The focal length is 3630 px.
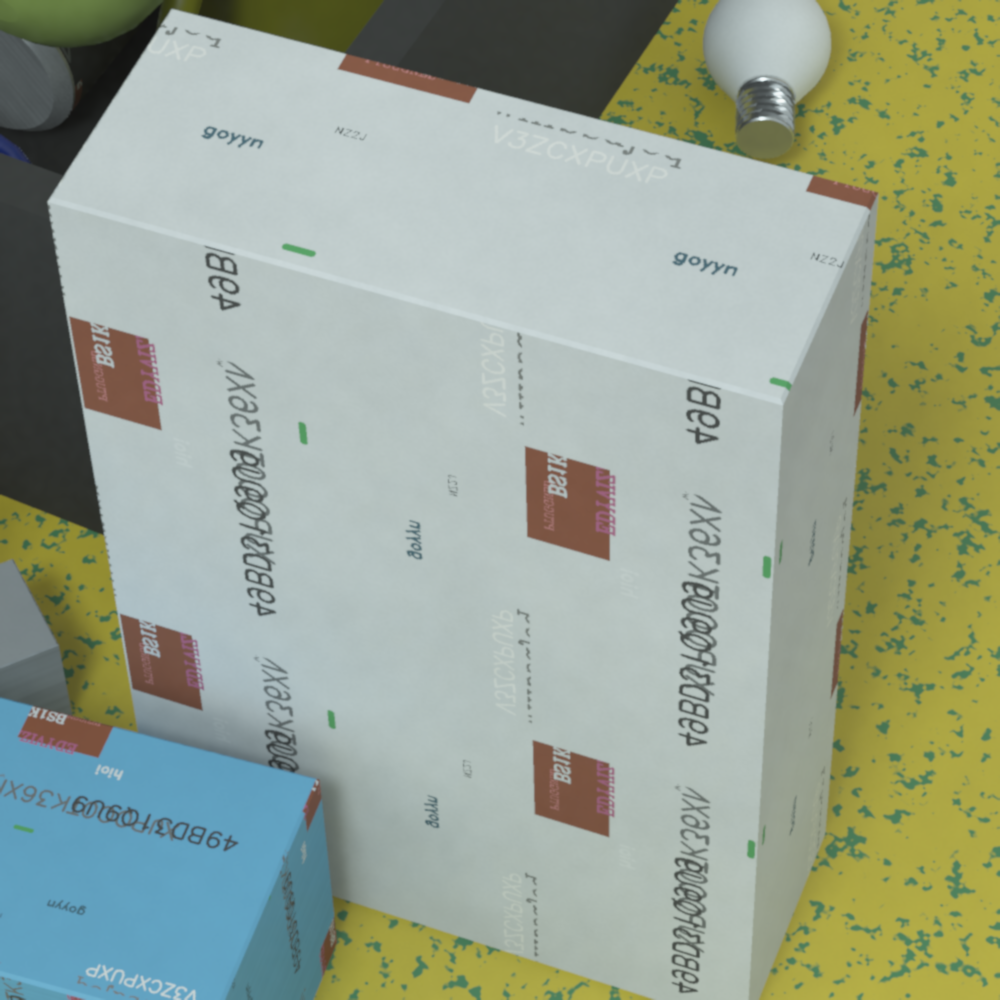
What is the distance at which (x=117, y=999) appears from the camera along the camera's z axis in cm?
78.2

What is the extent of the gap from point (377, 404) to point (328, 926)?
18.0 centimetres

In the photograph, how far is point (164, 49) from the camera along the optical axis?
0.743 meters

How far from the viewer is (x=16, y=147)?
97.3 centimetres

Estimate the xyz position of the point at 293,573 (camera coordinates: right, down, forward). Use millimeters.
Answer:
(-45, 16, 783)

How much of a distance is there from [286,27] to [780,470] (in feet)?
1.075

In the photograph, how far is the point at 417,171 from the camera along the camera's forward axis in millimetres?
720

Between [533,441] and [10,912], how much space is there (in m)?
0.173

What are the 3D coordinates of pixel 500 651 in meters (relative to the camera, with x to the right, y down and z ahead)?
(0.000, 0.032, 0.775)

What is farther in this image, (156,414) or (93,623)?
(93,623)

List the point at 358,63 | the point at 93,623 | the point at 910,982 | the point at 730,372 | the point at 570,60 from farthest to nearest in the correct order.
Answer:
the point at 570,60 → the point at 93,623 → the point at 910,982 → the point at 358,63 → the point at 730,372

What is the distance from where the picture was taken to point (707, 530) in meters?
0.717

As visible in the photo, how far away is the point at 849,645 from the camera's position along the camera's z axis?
3.036 feet

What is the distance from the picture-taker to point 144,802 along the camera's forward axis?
815 mm

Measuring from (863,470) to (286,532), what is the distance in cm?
23.7

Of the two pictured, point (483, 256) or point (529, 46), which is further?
point (529, 46)

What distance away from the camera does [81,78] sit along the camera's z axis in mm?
1021

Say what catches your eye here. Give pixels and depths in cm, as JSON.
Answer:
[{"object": "bulb", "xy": [766, 65], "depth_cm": 101.9}]
